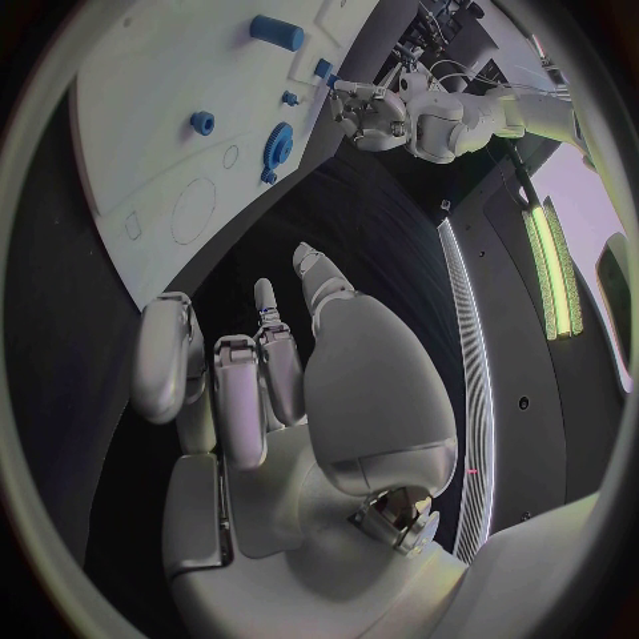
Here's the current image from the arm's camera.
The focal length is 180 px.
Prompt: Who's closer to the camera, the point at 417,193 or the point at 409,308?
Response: The point at 409,308

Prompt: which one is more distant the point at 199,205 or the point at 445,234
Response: The point at 445,234

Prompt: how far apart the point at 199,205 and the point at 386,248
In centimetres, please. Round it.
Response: 126 centimeters

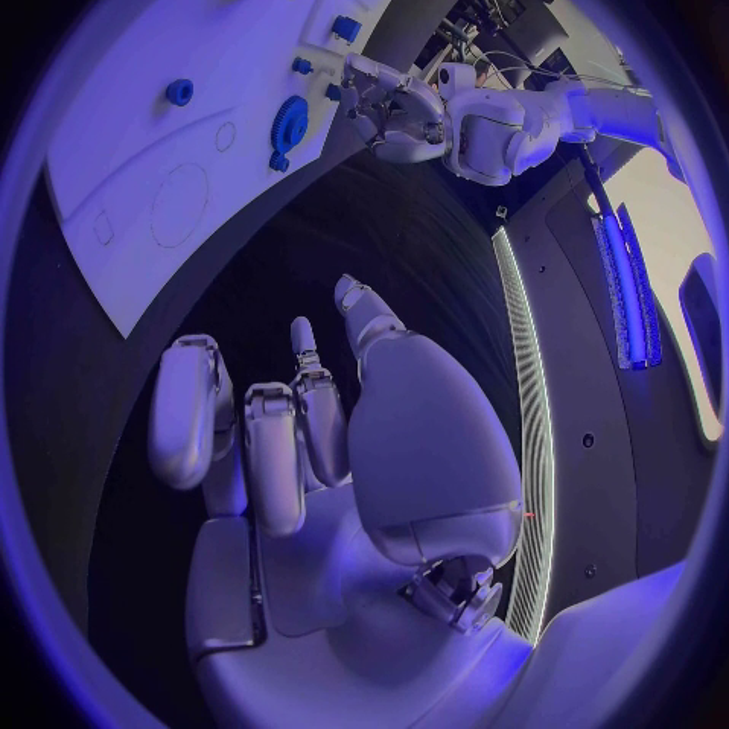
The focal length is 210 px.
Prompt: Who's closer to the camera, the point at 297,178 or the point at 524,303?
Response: The point at 297,178

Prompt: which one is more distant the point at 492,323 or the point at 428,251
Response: The point at 492,323

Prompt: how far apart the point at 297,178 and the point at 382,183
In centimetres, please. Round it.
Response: 114 centimeters

